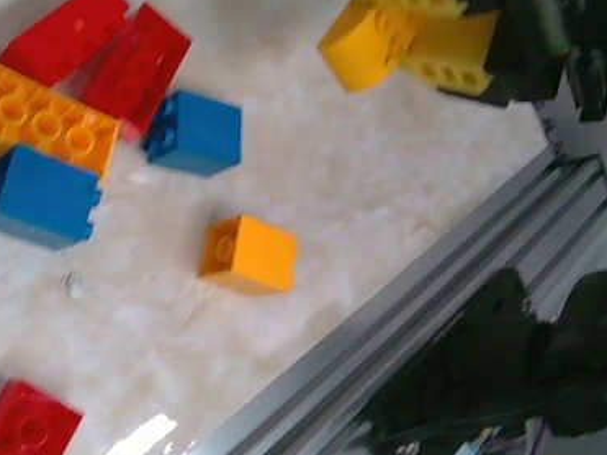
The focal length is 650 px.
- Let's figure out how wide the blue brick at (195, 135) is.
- Approx. 4.5cm.
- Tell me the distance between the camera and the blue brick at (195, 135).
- Approx. 31.8cm.
